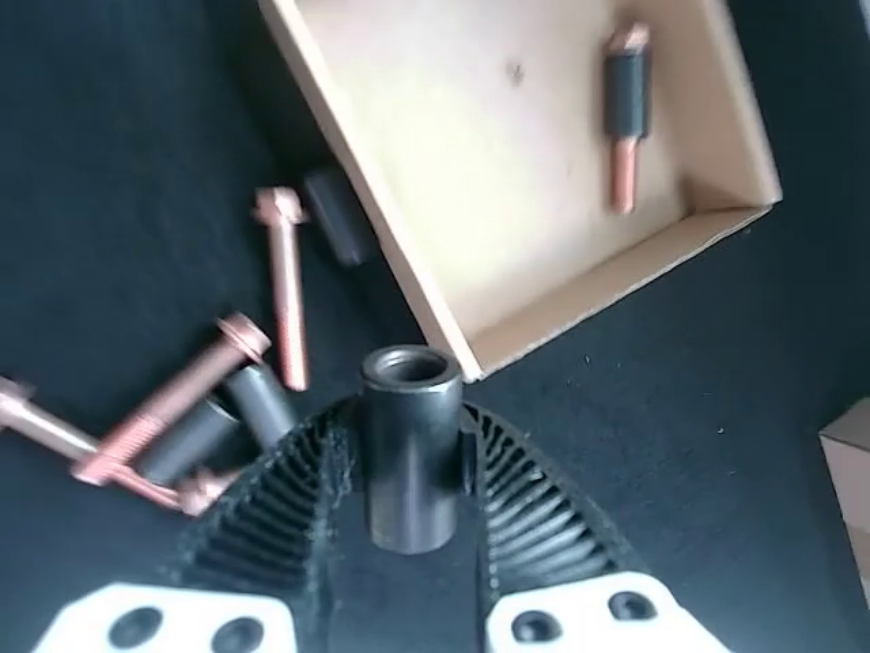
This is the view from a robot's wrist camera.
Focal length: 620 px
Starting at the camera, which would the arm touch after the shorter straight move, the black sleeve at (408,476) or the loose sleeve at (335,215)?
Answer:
the black sleeve
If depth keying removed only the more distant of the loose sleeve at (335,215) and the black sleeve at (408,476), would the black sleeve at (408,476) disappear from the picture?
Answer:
no
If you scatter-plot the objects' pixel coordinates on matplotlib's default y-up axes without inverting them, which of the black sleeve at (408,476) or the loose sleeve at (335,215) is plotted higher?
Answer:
the black sleeve
